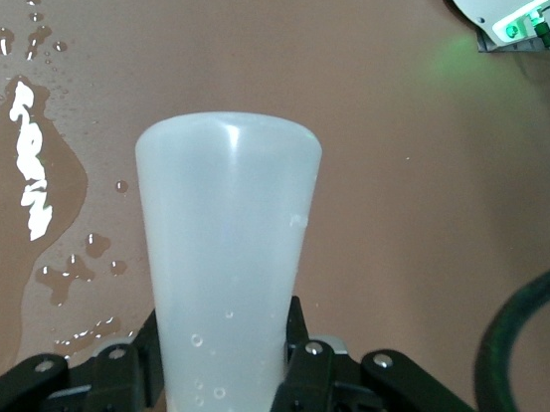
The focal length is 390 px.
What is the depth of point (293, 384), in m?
0.09
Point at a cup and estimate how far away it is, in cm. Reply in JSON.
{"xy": [228, 177], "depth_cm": 11.8}
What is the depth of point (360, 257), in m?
0.38
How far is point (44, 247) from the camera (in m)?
0.28
